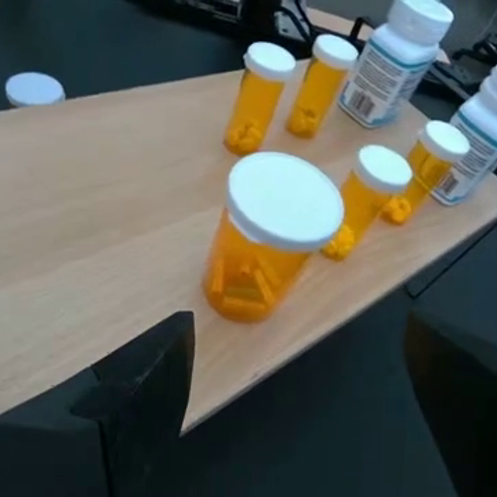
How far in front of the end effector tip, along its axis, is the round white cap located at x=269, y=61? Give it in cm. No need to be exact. Roughly 16 cm.
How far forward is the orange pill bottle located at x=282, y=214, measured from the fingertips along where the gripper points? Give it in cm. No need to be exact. Roughly 6 cm.
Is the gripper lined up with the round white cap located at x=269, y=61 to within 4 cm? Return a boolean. False
